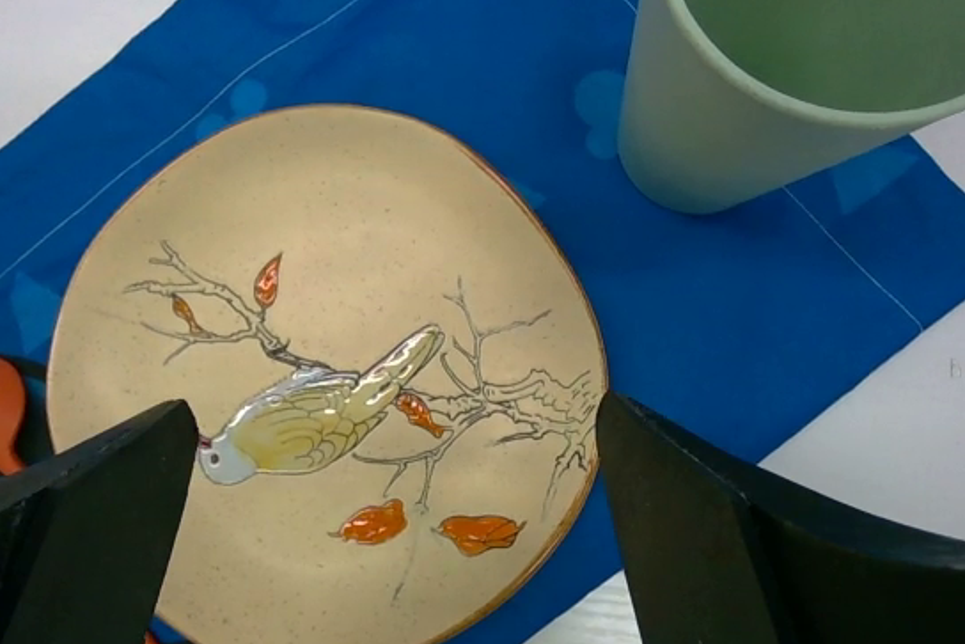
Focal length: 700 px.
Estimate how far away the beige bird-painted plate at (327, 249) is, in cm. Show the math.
Physical size ≈ 19.7 cm
Edges: (185, 152), (475, 620)
Apparent size = √((475 − 185)² + (620 − 152)²) = 551 px
Depth = focal length × physical size ÷ apparent size = 700 × 19.7 ÷ 551 = 25.0 cm
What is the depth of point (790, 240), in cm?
26.0
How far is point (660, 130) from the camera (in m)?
0.21
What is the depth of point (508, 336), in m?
0.26
